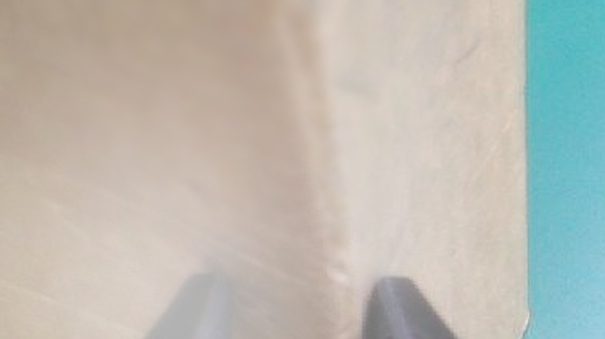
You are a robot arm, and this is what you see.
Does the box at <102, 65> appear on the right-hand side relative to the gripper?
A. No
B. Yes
A
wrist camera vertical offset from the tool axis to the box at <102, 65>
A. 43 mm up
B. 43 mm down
A
